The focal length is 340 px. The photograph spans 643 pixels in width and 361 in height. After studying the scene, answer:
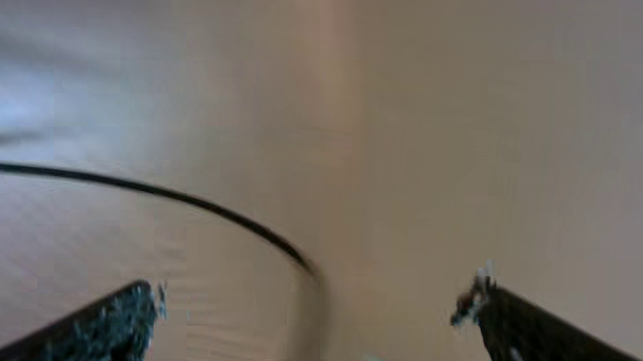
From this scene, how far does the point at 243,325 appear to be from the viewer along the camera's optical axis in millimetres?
433

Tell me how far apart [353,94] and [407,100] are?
0.223ft

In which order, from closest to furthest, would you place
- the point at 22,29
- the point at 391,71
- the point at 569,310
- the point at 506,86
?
the point at 22,29
the point at 506,86
the point at 391,71
the point at 569,310

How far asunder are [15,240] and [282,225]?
0.842ft

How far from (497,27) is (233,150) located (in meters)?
0.24

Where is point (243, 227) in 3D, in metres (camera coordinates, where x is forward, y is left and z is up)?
(0.355, 0.082, -0.050)

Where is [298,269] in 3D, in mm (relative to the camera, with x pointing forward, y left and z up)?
(497, 34, -131)

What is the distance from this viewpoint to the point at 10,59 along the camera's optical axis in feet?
0.53

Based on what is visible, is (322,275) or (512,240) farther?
(322,275)

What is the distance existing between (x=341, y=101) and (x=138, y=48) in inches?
9.69

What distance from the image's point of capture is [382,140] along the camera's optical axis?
41.8 centimetres

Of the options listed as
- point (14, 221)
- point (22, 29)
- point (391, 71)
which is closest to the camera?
point (22, 29)

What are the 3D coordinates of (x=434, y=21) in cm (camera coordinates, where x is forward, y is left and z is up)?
(28.8, -9.7, 13.6)

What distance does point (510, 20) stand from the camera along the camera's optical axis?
10.01 inches

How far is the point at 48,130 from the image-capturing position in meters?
0.18

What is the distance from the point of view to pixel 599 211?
0.31 meters

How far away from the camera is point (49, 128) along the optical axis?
185mm

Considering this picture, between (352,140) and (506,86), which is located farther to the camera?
(352,140)

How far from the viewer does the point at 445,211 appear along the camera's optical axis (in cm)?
43.2

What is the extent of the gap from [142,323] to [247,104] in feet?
0.76

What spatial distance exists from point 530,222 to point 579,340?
35.2 centimetres

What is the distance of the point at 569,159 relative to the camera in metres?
0.29

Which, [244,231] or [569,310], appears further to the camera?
[569,310]
